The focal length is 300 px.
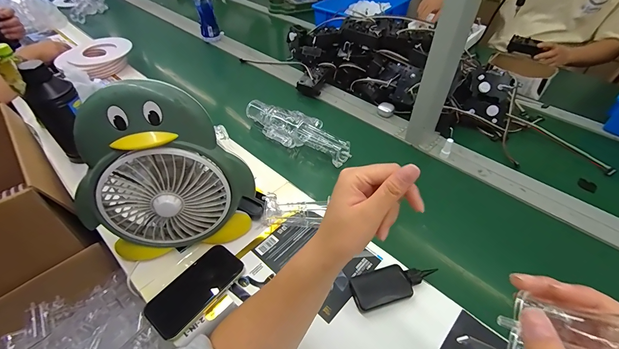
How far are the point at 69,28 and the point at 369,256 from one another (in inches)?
63.33

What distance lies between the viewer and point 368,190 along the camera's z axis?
270mm

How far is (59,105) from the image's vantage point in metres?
0.62

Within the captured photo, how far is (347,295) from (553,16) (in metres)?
1.38

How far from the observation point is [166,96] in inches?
15.53

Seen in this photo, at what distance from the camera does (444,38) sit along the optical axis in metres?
0.58

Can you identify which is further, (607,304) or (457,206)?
(457,206)

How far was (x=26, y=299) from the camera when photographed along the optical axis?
645 mm

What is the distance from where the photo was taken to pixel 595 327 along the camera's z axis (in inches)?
7.26

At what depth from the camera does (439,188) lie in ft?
2.61

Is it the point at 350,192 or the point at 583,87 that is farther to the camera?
the point at 583,87

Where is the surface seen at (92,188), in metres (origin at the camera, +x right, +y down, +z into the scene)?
(-0.310, 0.020, 0.433)

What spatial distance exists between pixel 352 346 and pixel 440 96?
55.4 centimetres

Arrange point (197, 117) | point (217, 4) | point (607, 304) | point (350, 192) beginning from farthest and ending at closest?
point (217, 4) > point (197, 117) > point (350, 192) > point (607, 304)

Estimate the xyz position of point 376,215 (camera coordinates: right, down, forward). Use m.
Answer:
(0.058, 0.035, 0.260)

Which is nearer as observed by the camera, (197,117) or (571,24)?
(197,117)

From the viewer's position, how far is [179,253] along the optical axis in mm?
542

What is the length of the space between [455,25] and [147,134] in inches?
21.73

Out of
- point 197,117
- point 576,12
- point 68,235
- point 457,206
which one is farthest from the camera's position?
point 576,12

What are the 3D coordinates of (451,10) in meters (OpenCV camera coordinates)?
(0.255, -0.295, 0.545)

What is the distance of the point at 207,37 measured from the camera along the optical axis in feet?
3.89

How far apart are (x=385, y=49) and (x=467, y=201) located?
1.562ft

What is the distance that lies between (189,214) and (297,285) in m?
0.27
